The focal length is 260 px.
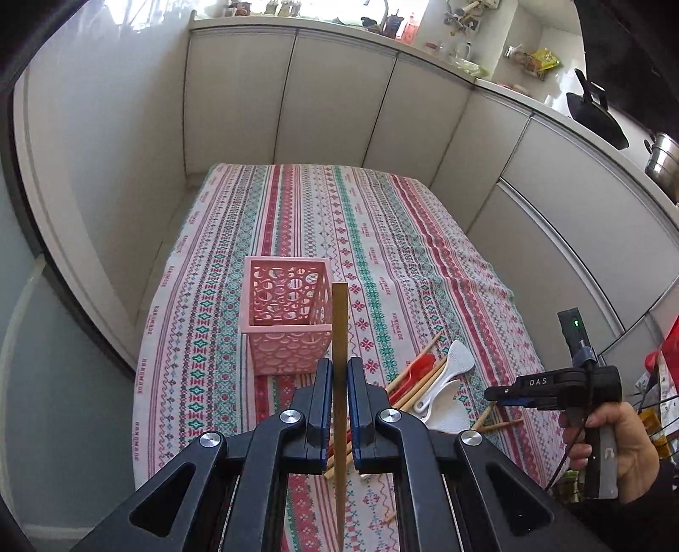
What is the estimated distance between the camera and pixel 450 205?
113.1cm

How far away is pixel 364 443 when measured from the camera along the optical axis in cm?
6.7

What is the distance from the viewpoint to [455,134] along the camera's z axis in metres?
1.000

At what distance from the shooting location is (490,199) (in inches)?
34.89

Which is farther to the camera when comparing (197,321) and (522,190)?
(522,190)

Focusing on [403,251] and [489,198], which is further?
[489,198]

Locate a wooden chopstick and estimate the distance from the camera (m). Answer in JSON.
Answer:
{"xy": [340, 323], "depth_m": 0.107}

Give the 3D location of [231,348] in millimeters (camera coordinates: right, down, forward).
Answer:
(-120, 56, 267)

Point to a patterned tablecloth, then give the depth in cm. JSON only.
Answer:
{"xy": [340, 221], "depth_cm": 47.8}

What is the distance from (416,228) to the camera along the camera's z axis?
0.527m

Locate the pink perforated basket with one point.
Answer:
(287, 323)

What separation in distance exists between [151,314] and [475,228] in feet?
3.752

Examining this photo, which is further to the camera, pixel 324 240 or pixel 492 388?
pixel 324 240

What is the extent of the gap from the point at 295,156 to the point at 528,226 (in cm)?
97.3

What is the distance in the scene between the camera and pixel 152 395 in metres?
0.205

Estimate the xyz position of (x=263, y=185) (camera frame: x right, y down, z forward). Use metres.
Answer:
(-0.162, -0.235, 0.495)

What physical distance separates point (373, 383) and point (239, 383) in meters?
0.147

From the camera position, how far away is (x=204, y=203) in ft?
1.381

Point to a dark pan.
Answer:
[598,115]

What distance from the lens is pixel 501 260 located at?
2.882ft

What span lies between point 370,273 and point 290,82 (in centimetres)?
87.7
